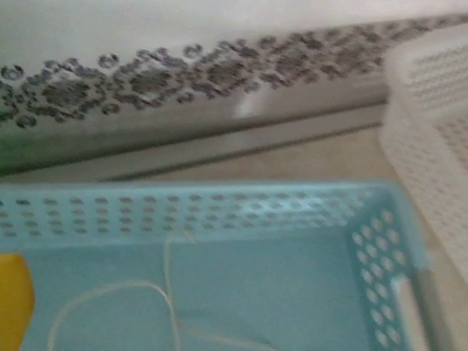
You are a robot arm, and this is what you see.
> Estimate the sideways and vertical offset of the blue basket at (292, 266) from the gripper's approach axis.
Aligning the claw with the blue basket at (292, 266) in the gripper frame takes 0.8 inches to the right and 7.9 inches down.
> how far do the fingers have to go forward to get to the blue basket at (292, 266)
Only counting the approach direction, the blue basket at (292, 266) is forward of the fingertip plane by 8.1 inches.
